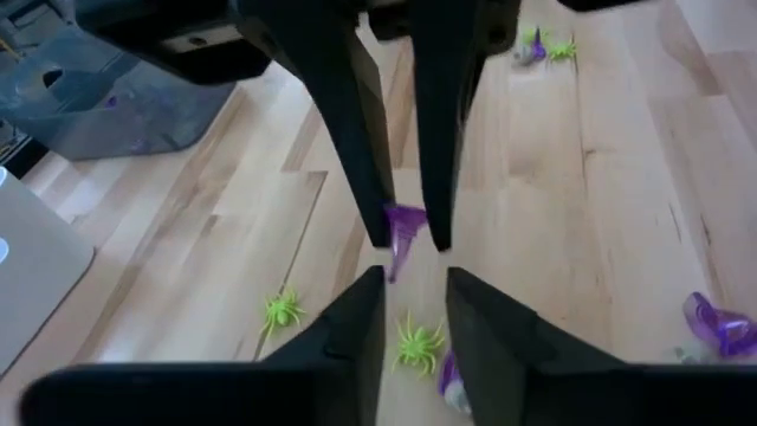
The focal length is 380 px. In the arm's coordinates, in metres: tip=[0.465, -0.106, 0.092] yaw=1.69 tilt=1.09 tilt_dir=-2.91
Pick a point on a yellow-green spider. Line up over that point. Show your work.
Yellow-green spider: pixel (419, 343)
Spot straight below the gripper: (444, 387)
Offset right in the image ≈ -0.010 m
Offset up in the image ≈ 0.021 m
Image right, in the arm's axes = (cos(yaw), sin(yaw)) = (cos(1.69), sin(1.69)) = (-0.119, 0.993)
Image up, in the arm's axes = (-sin(yaw), cos(yaw)) = (-0.993, -0.119)
Move = offset right × image right + offset up × image up = -0.010 × (-0.119, 0.993) + 0.021 × (-0.993, -0.119) = (-0.020, -0.012) m
New position = tip + move = (0.465, -0.106) + (-0.020, -0.012) = (0.445, -0.118) m
Length of the move = √((-0.020)² + (-0.012)²) = 0.023 m
Lined up already (within 0.02 m)? 0.023 ≥ 0.02, so no
